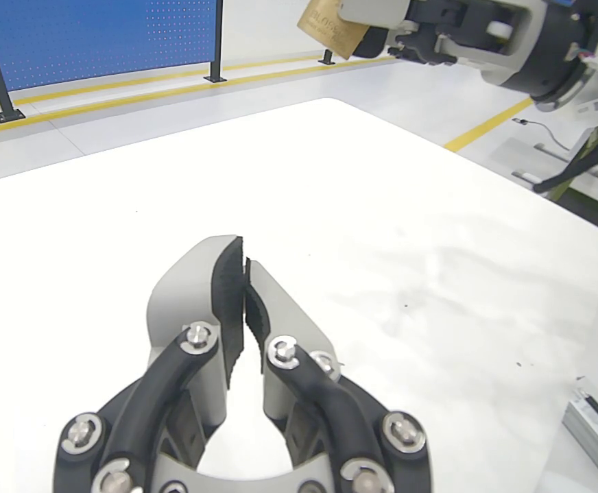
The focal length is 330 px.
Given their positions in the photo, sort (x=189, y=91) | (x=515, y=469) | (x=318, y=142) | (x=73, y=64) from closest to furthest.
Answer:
(x=515, y=469) → (x=318, y=142) → (x=73, y=64) → (x=189, y=91)

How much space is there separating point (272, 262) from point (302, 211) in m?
0.107

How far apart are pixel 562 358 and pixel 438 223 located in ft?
0.686

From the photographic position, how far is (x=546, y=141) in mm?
3005

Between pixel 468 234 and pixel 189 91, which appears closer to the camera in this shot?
pixel 468 234

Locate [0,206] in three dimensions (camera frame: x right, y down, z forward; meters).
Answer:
(-0.342, -0.049, 0.329)

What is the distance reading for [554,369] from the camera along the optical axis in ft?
1.076

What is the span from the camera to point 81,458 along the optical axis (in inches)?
2.26

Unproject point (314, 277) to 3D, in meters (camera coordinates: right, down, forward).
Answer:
(0.016, 0.033, 0.349)

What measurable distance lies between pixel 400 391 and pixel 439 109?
3.222 meters

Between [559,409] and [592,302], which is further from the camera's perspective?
[592,302]

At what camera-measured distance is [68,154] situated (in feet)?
4.756

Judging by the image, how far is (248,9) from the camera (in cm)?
250.1

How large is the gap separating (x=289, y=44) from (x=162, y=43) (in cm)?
131.2

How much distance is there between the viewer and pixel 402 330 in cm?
32.3

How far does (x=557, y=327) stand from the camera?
37.2 centimetres

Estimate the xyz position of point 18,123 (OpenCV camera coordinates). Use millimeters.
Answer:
(-1479, -667, 1545)

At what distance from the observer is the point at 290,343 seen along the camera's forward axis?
0.089 m

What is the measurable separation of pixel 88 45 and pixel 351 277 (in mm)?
2227

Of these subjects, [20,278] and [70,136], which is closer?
[20,278]

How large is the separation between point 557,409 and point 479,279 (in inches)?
5.95

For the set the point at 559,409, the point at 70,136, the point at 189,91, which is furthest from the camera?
the point at 189,91

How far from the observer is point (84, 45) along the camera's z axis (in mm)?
1739
